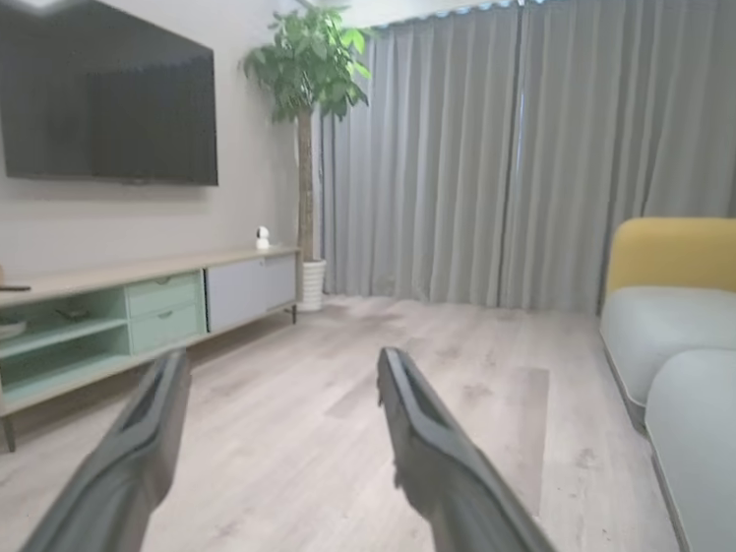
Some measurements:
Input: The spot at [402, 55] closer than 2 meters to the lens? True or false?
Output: false
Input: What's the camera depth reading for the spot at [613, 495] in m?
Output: about 1.33 meters
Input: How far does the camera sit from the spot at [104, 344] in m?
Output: about 1.82 meters
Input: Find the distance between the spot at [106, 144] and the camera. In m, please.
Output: about 1.94 meters
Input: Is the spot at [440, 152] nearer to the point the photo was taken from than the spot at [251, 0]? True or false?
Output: false
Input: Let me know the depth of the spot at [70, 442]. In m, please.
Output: about 1.40 meters
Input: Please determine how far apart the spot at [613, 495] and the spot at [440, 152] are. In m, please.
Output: about 2.92 meters
